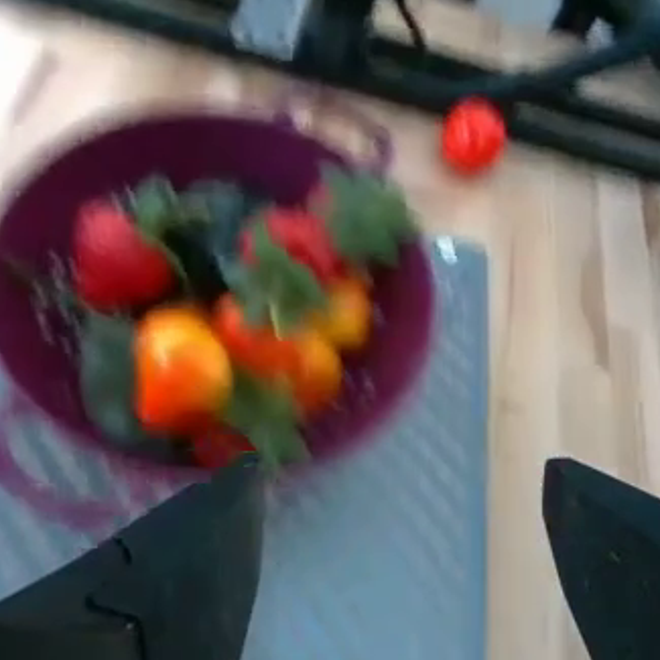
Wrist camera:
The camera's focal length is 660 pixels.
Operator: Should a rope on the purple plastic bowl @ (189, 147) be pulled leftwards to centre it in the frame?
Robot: no
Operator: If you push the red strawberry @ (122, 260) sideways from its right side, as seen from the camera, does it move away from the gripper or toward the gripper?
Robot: away from the gripper
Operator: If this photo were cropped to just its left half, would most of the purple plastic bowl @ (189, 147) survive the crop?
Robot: yes
